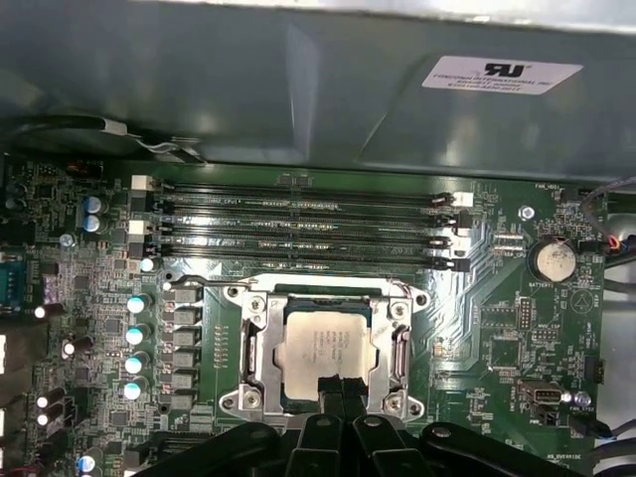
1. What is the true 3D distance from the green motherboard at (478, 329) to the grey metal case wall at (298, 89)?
about 15.6 centimeters
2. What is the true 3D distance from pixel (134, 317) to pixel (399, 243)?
about 13.8 centimeters
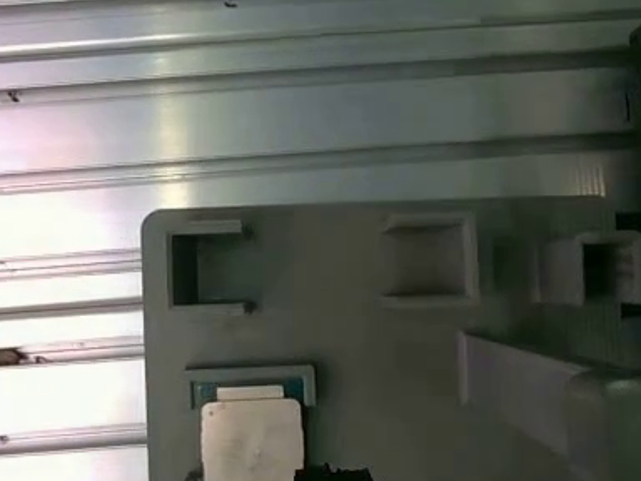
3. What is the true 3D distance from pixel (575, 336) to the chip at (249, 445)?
about 15.5 centimeters
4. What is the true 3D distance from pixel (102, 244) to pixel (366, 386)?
about 13.6 centimeters
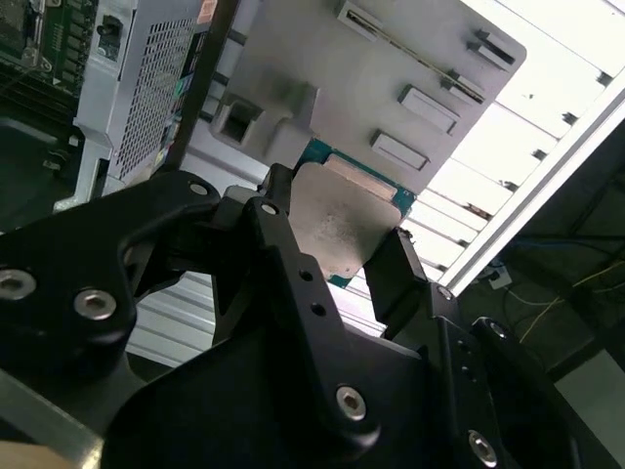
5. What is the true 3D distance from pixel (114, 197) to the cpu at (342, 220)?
about 8.1 centimeters
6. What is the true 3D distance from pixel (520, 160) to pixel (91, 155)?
about 37.6 centimeters
